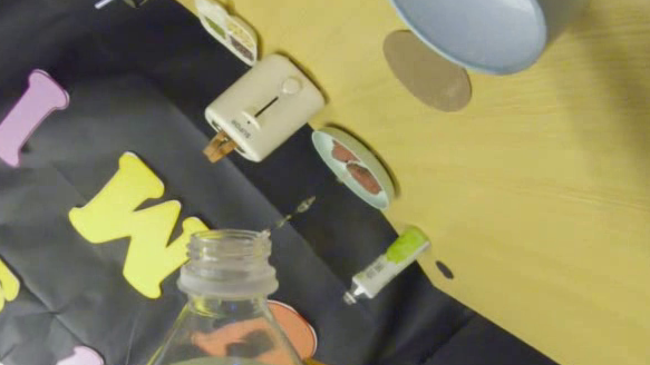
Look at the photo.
In this picture, how far from the camera is the round brown coaster seen at (426, 70)?
(A) 0.78 meters
(B) 0.36 meters
(C) 0.17 meters
(D) 0.08 meters
B
What's the camera depth reading for the small plate seen at (352, 168)?
(A) 0.18 meters
(B) 0.09 meters
(C) 0.36 meters
(D) 0.72 meters
D
what depth is the green-capped tube seen at (387, 264) at
(A) 0.34 meters
(B) 0.72 meters
(C) 3.27 meters
(D) 1.53 meters
B
How much more distant than the spot at pixel (25, 19) is the spot at pixel (407, 363)?
(A) 0.36 meters
(B) 0.64 meters
A
I want to know how far the spot at pixel (59, 189) is from the camera.
(A) 1.32 meters
(B) 2.37 meters
(C) 0.74 meters
(D) 0.41 meters
C
What distance is there between the spot at pixel (127, 59) and the green-capped tube seen at (387, 264)?
(A) 0.45 meters
(B) 0.80 meters
B
From the round brown coaster seen at (426, 70), how far is the small plate seen at (352, 168)?
(A) 1.45 meters
(B) 0.38 meters
(C) 0.74 meters
(D) 2.82 meters
B
Can you see whether the spot at pixel (464, 91) or the spot at pixel (410, 313) is farther from the camera?
(A) the spot at pixel (464, 91)
(B) the spot at pixel (410, 313)
B
